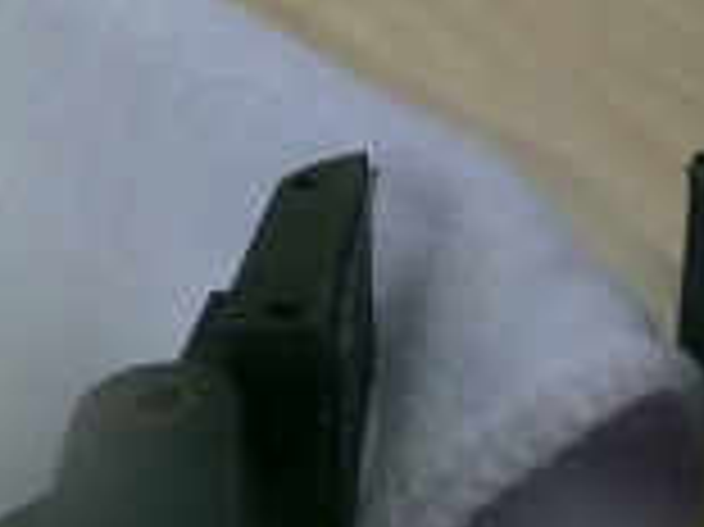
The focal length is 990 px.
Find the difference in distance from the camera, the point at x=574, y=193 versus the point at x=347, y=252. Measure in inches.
2 in

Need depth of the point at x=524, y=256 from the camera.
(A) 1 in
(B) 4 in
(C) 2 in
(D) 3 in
(B) 4 in

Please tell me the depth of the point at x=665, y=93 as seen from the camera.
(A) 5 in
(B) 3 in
(A) 5 in

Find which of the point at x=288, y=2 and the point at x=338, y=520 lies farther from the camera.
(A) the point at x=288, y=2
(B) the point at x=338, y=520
(A) the point at x=288, y=2

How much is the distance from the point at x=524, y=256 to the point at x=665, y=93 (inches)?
2 in

